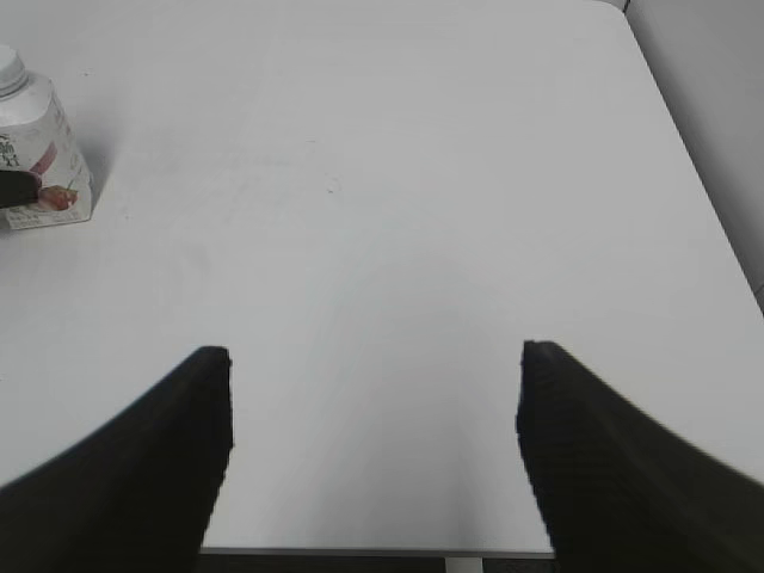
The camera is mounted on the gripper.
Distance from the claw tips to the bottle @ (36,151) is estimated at 38.5 centimetres.
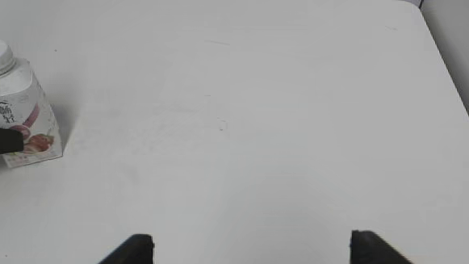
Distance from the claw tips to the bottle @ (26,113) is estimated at 38.7 centimetres.
